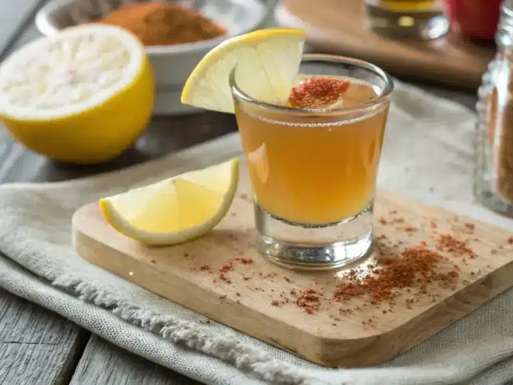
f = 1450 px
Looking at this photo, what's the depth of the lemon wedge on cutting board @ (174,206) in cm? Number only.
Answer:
49.4
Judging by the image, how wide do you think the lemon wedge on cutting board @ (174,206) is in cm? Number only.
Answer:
2.2
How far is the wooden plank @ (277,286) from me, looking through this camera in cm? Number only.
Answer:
46.4
